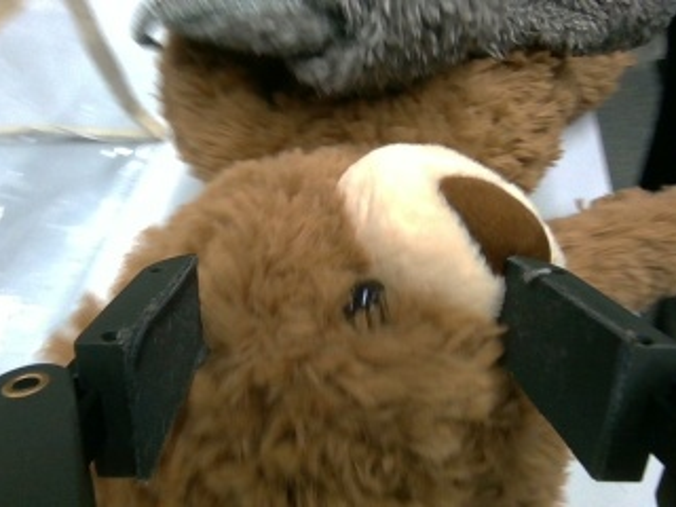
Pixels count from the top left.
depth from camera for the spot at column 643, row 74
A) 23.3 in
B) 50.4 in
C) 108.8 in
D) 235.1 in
B)

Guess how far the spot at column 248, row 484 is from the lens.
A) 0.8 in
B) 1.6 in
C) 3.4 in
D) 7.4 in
C)

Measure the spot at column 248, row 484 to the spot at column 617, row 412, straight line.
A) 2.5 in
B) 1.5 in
A)

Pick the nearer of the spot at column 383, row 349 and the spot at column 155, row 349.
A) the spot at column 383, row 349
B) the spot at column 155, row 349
B)

